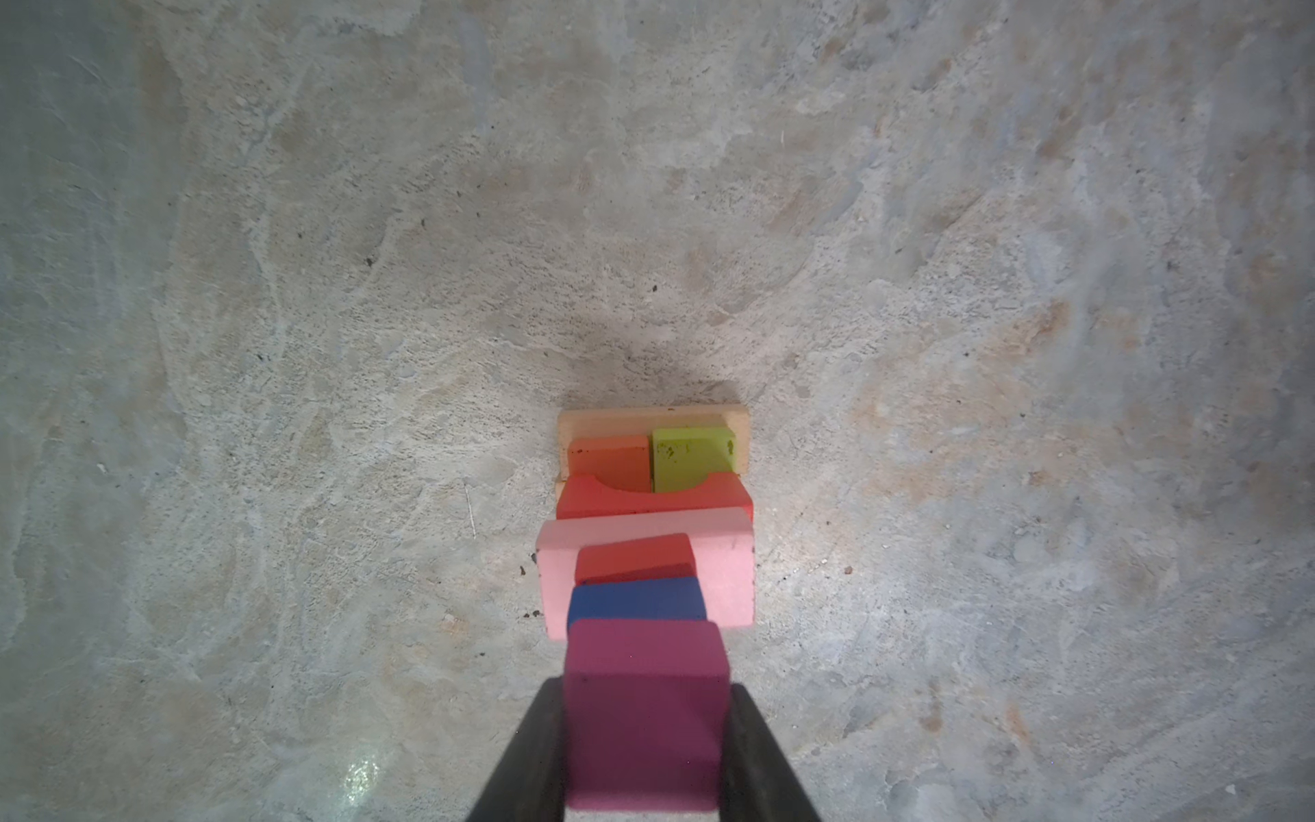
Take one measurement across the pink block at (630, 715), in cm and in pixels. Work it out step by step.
Physical size ≈ 2.7 cm
Edges: (565, 715), (725, 715)
Apparent size = 725 − 565 = 160 px
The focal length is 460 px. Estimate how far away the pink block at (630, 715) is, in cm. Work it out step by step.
Distance = focal length × physical size ÷ apparent size = 460 × 2.7 ÷ 160 = 7.8 cm
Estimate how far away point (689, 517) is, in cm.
13.1
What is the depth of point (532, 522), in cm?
20.2
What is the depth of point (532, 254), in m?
0.177
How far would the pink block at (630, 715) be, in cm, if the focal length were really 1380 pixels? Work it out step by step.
Distance = focal length × physical size ÷ apparent size = 1380 × 2.7 ÷ 160 = 23.3 cm
